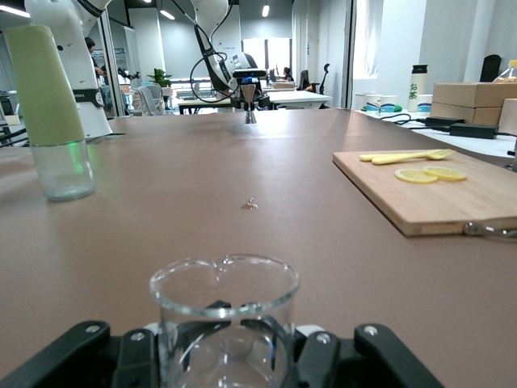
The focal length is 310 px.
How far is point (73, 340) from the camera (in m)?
0.095
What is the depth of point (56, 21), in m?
0.811
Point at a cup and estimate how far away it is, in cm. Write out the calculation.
Location: (227, 331)
Edge pixels: (161, 321), (292, 321)
Apparent size = 292 − 161 = 131 px
Real size ≈ 4.8 cm
Depth = focal length × real size / apparent size = 310 × 4.8 / 131 = 11.4 cm
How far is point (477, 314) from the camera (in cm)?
22.1
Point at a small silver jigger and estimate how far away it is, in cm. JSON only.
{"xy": [250, 117], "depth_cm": 118.6}
